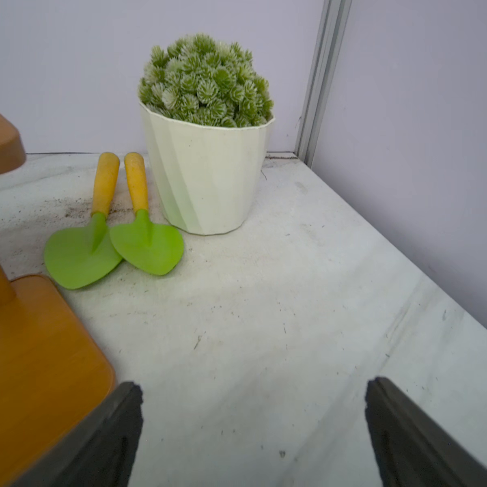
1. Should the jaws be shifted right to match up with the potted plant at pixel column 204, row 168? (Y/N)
N.
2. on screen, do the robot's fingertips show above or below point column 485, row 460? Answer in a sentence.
In the frame, the robot's fingertips are above point column 485, row 460.
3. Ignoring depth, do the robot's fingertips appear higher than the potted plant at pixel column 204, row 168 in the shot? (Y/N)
N.
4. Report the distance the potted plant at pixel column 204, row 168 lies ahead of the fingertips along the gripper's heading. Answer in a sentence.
To be level with the potted plant at pixel column 204, row 168, the gripper must still advance 19.1 centimetres.
